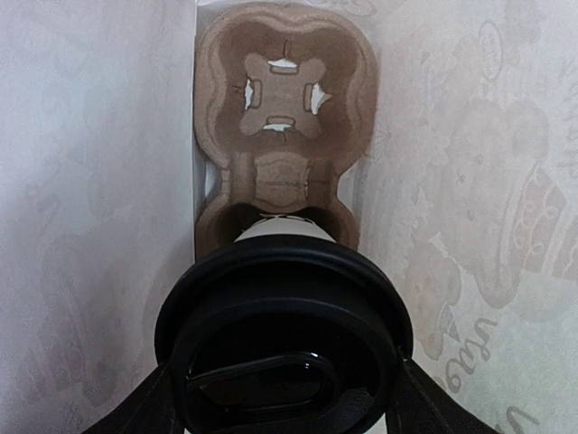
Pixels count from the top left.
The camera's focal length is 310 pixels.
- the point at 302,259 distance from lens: 3.3 in
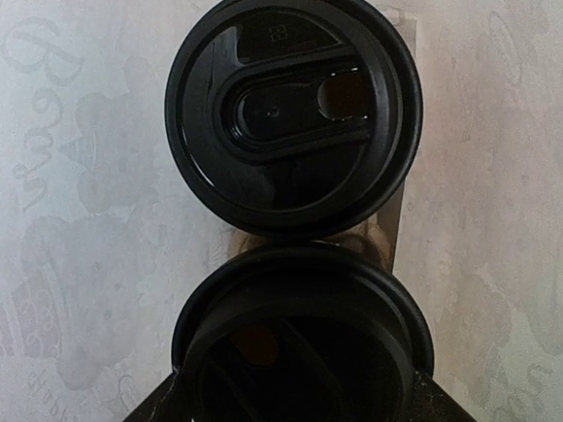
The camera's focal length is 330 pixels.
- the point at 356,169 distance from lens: 3.7 in
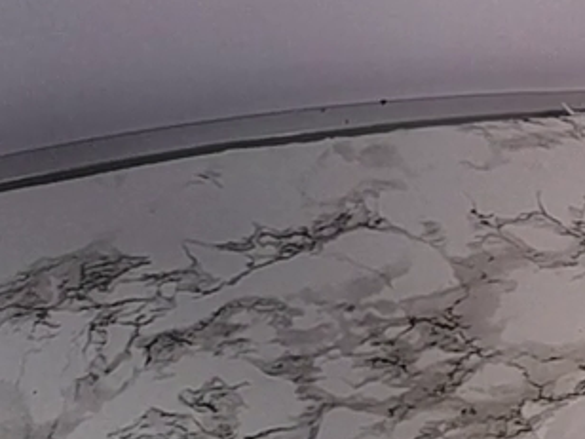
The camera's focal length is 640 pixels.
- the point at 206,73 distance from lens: 15.5 in
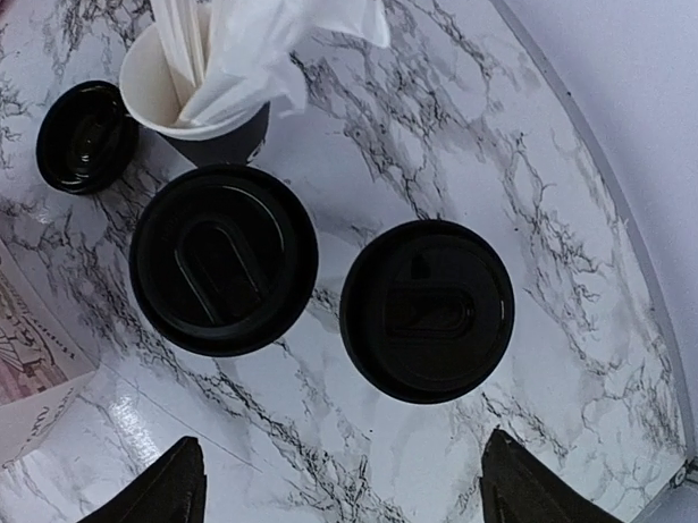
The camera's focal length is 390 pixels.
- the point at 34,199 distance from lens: 10.1 in
